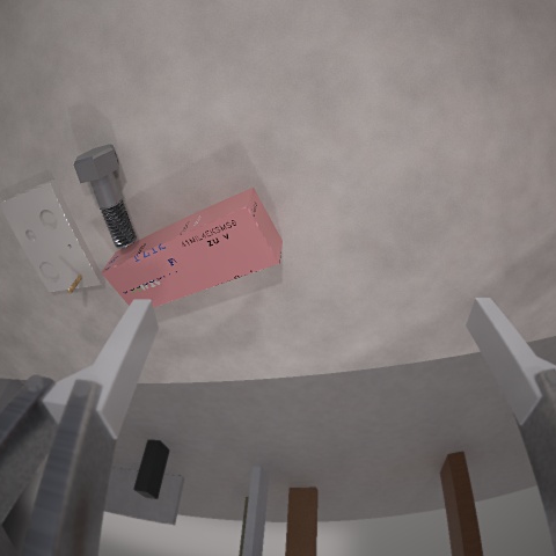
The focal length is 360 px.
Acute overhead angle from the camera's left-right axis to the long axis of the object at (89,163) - 82 degrees
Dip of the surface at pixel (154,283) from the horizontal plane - 0 degrees
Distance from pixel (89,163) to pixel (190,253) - 9.8 cm
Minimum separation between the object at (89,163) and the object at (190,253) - 0.5 cm
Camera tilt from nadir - 38 degrees
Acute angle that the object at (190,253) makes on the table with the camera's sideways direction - 25 degrees
